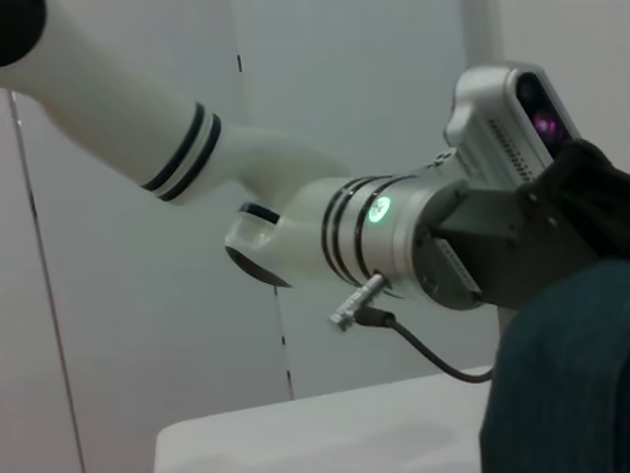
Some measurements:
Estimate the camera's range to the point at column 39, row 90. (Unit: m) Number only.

0.47

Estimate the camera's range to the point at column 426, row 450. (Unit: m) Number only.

0.63

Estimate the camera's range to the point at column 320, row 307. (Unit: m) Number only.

1.64

